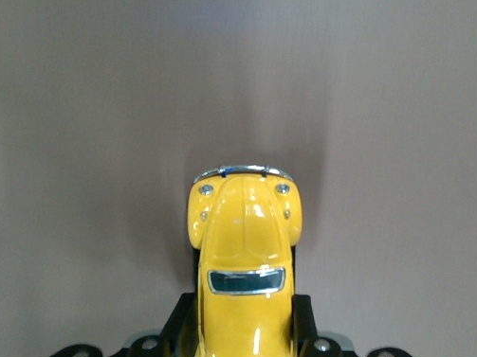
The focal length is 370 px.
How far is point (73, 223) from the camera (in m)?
0.161
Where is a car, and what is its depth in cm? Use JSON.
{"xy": [243, 284], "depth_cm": 14.1}
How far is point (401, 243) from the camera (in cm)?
17.7
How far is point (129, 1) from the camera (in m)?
0.147
